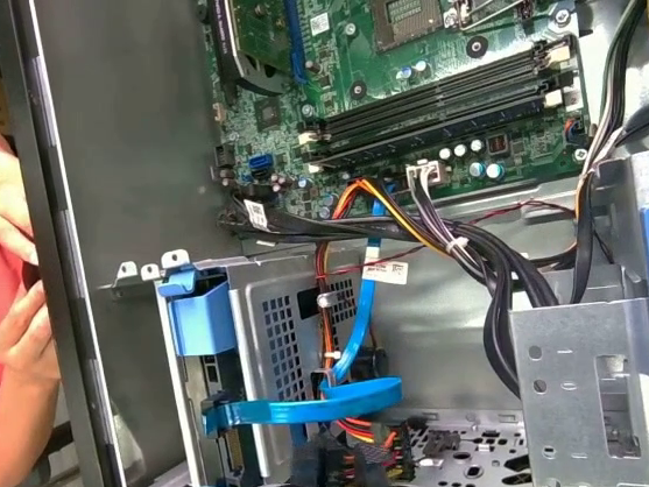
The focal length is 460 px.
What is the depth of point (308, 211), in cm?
33.3
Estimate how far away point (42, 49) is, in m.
0.23
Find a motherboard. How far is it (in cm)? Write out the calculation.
Position in the image: (336, 92)
Endpoints: (213, 109), (586, 109)
Span in the image = 586 - 213 = 373 px
Real span ≈ 25.1 cm
Depth = focal length × real span / span in the image = 460 × 25.1 / 373 = 31.0 cm
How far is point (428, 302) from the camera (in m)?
0.32
